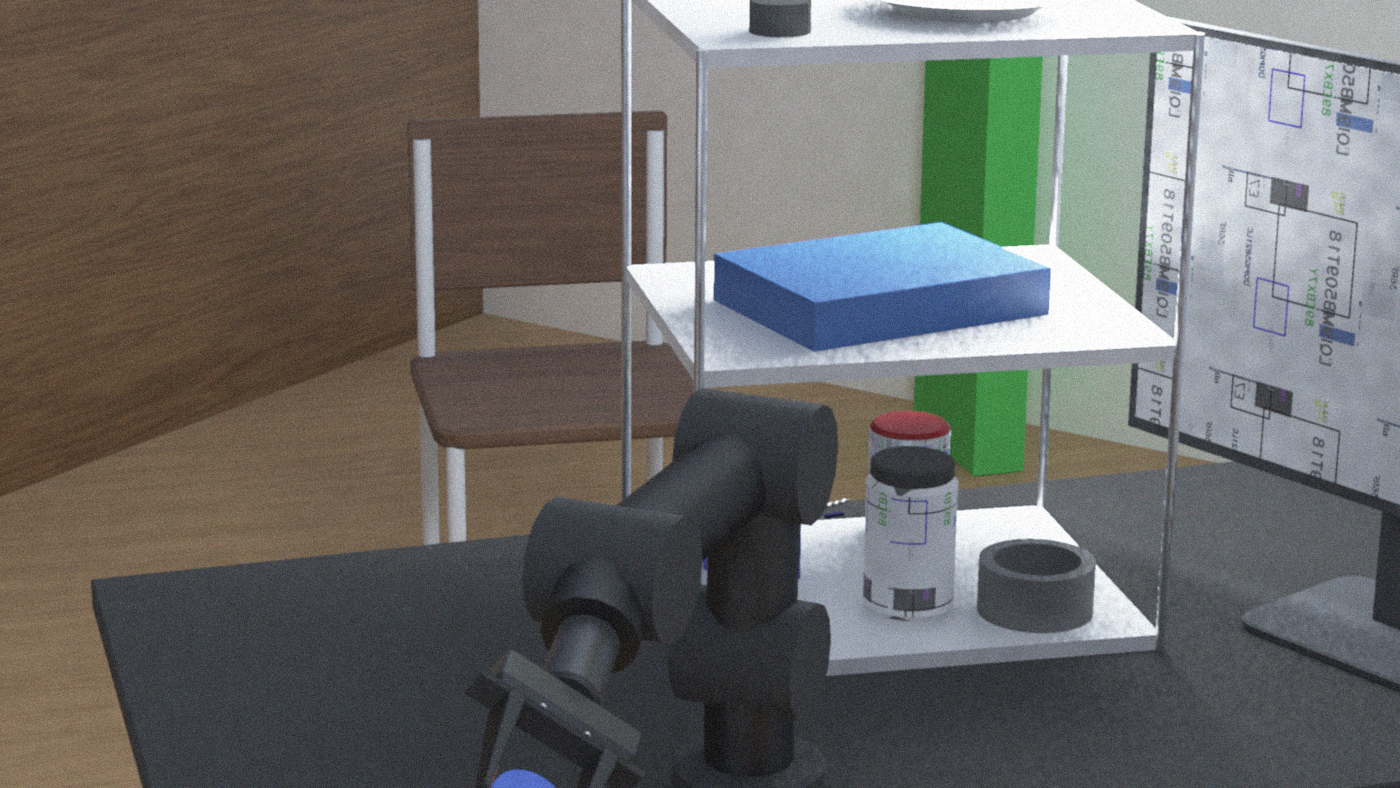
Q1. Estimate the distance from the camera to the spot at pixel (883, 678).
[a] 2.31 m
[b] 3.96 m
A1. a

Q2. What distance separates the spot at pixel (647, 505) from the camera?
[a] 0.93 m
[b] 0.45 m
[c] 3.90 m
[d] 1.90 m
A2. d

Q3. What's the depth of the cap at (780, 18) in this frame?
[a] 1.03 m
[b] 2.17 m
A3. b

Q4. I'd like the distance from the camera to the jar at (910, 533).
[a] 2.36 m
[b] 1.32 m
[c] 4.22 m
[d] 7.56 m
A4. a

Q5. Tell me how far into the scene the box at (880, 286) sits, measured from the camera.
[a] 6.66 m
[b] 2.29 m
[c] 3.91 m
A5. b

